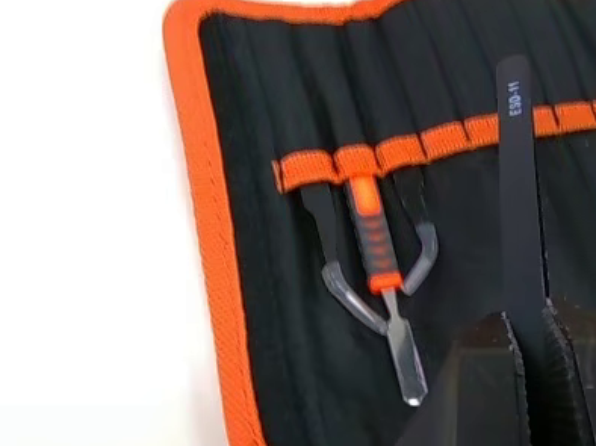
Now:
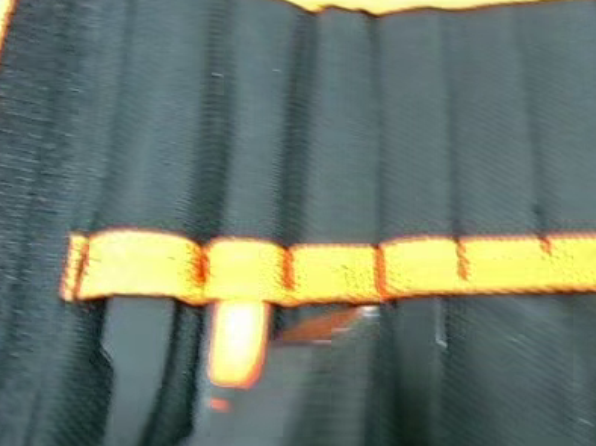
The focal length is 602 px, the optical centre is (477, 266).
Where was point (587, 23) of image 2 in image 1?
out of view
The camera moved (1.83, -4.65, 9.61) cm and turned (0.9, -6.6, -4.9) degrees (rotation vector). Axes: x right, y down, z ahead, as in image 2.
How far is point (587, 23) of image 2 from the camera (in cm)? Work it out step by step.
Match in image 1: out of view, so can't triangulate
Estimated depth ≈ 12.5 cm
